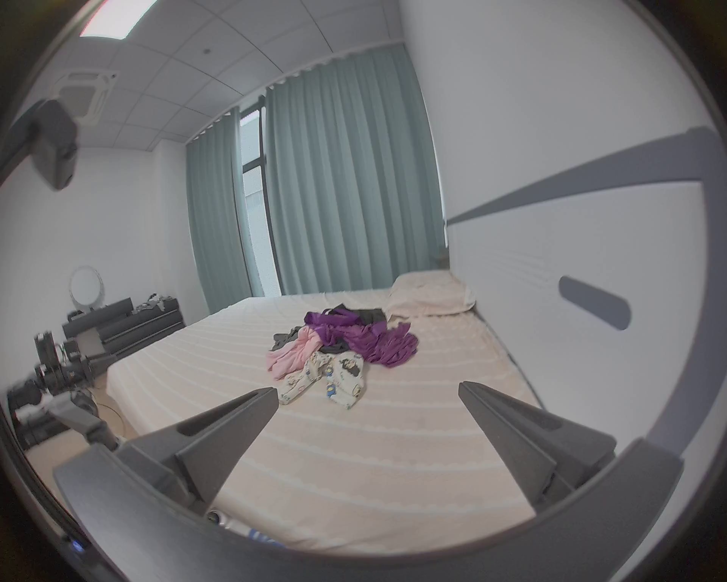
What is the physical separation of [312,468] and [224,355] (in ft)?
2.30

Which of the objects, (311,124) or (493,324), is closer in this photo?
(493,324)

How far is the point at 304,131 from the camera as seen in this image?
1.59m

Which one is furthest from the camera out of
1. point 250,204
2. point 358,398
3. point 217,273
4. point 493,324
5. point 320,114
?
point 217,273

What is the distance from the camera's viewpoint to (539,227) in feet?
0.94

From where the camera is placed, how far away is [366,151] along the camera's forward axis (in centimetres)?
153.4

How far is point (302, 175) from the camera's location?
5.698 ft

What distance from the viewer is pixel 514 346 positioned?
0.44 metres

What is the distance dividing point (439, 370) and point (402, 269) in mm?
1359

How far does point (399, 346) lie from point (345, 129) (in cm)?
192.5

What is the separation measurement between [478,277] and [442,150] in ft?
3.12

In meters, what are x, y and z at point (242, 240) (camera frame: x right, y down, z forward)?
(-1.439, -0.610, 2.095)

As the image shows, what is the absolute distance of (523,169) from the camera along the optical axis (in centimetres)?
30.2

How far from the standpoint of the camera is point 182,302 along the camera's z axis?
7.245ft

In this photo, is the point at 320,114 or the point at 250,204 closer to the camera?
the point at 320,114

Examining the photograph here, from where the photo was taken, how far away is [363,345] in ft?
1.97

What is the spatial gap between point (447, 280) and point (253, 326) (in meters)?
1.17

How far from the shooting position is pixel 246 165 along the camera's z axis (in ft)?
6.43

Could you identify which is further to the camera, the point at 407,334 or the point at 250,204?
the point at 250,204

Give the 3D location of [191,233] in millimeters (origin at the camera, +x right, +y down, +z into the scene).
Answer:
(-2598, -869, 2319)

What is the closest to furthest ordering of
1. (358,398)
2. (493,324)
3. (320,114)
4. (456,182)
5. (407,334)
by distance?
(358,398) → (493,324) → (407,334) → (456,182) → (320,114)

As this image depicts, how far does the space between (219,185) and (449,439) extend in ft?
10.17

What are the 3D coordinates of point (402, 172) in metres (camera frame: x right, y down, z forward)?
(0.347, -1.034, 1.543)
